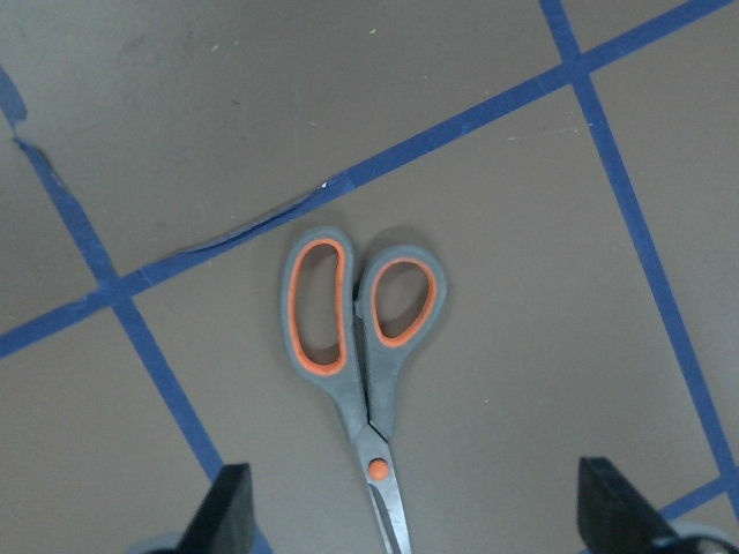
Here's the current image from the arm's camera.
Question: depth of pixel (267, 200)
(in cm) Number only.
Answer: 25

Question: Could you check if pixel (71, 20) is closer to the camera than 10 cm? Write 1 for yes and 0 for no.
Answer: 0

Question: I'm checking: pixel (456, 364) further than 35 cm from the camera? Write 1 for yes and 0 for no.
Answer: 0

Question: Let me know the depth of pixel (420, 46). (in cm) Number only.
Answer: 24

Question: Measure the straight-line distance from pixel (456, 364) to pixel (572, 206). (in cm) Number only.
Answer: 10

Question: Can you measure pixel (261, 372) to pixel (9, 110)? (in cm) Number only.
Answer: 16

